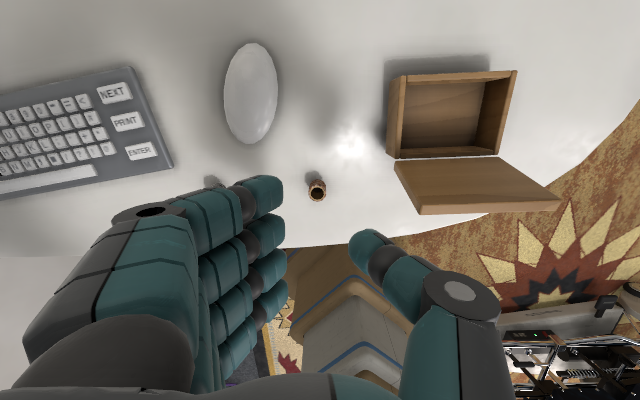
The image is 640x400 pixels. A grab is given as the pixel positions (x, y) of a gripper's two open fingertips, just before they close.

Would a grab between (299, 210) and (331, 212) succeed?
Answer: No

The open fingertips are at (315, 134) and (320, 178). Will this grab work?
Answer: No

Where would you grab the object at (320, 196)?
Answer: [[300, 186], [333, 188]]

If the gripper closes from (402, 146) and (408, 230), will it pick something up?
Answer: No

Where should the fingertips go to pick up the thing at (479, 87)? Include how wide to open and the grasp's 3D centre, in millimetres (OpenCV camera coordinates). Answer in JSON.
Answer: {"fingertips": [[513, 220], [524, 154]], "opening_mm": 64, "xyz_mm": [180, -10, 205]}

